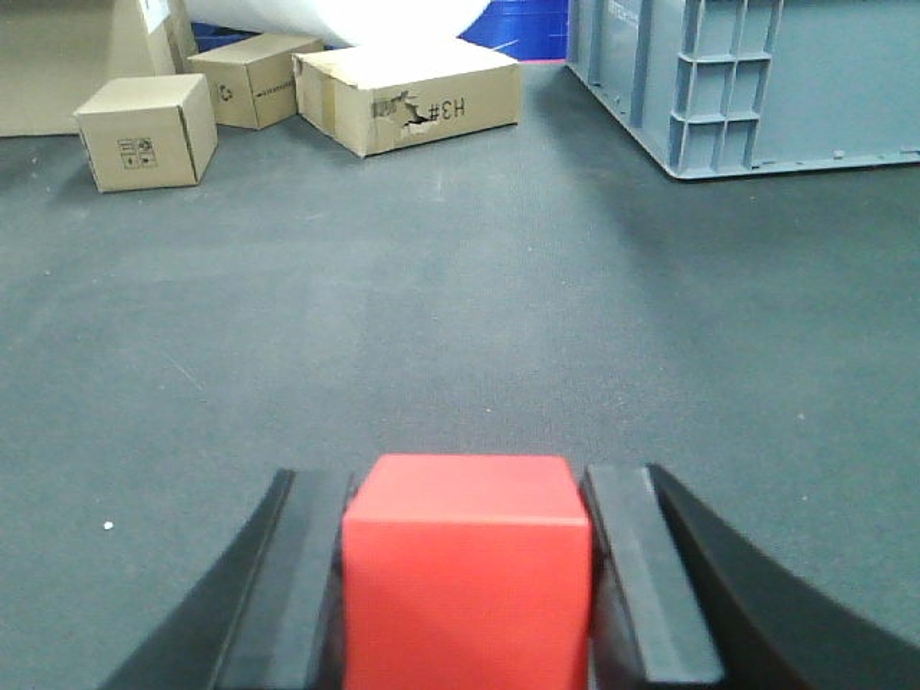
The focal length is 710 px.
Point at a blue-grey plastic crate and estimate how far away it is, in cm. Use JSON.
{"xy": [729, 86], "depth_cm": 73.3}
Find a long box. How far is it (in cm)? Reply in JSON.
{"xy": [378, 99], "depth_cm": 88.9}
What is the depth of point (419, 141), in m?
0.942
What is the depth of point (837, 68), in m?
0.728
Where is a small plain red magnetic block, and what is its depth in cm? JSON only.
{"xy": [467, 546], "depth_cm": 9.2}
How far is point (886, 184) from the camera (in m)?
0.759
